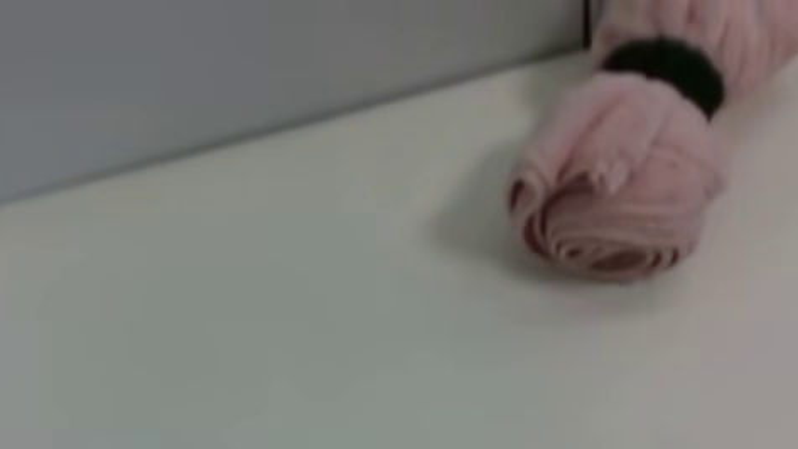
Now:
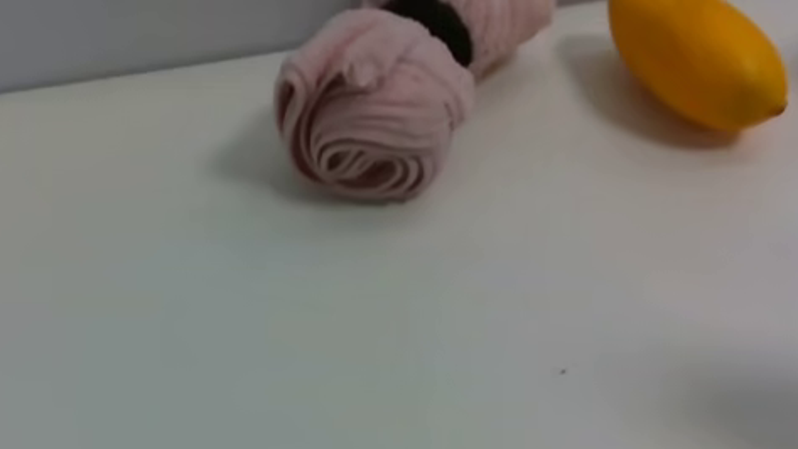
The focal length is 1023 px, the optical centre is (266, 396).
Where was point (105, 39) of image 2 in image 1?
[304, 89]
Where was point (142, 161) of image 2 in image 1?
[355, 231]
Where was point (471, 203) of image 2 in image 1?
[730, 275]
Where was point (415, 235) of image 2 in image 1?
[668, 320]
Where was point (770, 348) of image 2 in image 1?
out of view
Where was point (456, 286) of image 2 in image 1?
[720, 388]
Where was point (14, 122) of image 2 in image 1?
[217, 187]
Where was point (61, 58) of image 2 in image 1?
[259, 112]
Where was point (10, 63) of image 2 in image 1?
[208, 123]
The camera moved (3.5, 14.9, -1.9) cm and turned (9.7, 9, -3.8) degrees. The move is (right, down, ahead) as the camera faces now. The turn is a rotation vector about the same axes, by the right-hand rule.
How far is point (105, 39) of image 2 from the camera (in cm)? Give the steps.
In image 1: (304, 89)
Lens distortion: small
Without the rotation = (304, 89) rotated by (-9.7, -9, 3.8) degrees = (158, 267)
Shift in y = 267 - 39 = 228 px
Pixels from centre = 267 - 396 = -129 px
Depth = (focal length * move down - pixels from centre * move ahead) / shift = (1023 * 14.9 - (-129) * (-1.9)) / 228 = (15242.7 - 245.1) / 228 = 14997.6 / 228 = 65.8 cm
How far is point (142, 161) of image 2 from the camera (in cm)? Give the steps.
In image 1: (355, 231)
Lens distortion: small
Without the rotation = (355, 231) rotated by (-9.7, -9, 3.8) degrees = (198, 407)
Shift in y = 407 - 161 = 246 px
Pixels from centre = 407 - 396 = 11 px
Depth = (focal length * move down - pixels from centre * move ahead) / shift = (1023 * 14.9 - 11 * (-1.9)) / 246 = (15242.7 - (-20.9)) / 246 = 15263.6 / 246 = 62.0 cm
